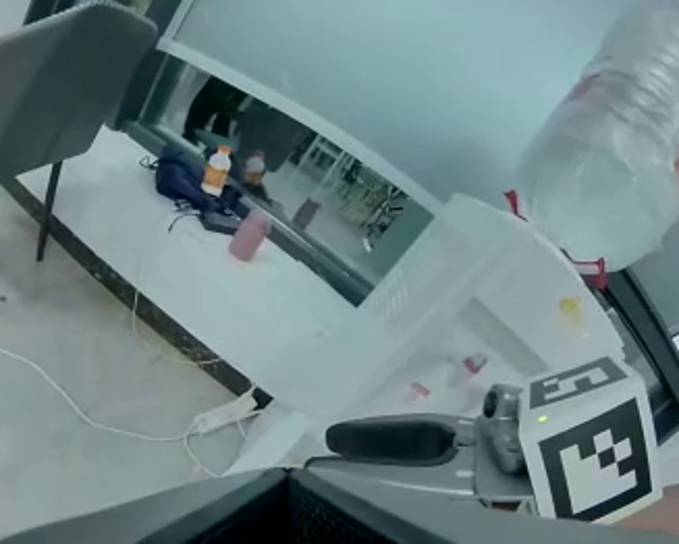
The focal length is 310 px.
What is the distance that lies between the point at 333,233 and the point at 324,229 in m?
0.036

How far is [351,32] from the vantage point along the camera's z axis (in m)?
0.899

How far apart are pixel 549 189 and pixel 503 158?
610mm

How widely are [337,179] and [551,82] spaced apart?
76.9cm

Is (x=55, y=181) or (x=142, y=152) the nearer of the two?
(x=55, y=181)

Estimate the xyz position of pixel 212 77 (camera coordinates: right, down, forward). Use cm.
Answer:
(-46.9, -77.8, 108.5)

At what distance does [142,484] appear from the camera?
20.63 inches

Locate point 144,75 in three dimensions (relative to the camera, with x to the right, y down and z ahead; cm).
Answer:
(-72.4, -79.4, 99.4)

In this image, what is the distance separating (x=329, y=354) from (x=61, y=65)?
0.777 metres

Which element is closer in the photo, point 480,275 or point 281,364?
point 480,275

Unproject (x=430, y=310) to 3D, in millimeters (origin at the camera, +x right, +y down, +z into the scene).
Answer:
(117, 47, 394)

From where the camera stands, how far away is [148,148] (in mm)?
1070

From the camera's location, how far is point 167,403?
73.6 centimetres

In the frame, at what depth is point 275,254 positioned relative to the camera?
3.343 ft

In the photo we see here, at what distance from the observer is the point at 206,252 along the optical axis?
0.798 metres

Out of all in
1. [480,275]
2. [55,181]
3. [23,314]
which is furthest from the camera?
[55,181]

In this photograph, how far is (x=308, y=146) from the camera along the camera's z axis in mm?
1110

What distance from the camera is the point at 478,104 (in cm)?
90.2

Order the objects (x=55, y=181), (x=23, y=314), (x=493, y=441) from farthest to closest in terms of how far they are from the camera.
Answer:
(x=55, y=181), (x=23, y=314), (x=493, y=441)

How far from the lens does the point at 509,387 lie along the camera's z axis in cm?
18.1

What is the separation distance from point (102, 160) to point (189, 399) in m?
0.803

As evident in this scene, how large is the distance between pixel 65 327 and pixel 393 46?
4.273 feet

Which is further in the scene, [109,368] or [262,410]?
[262,410]
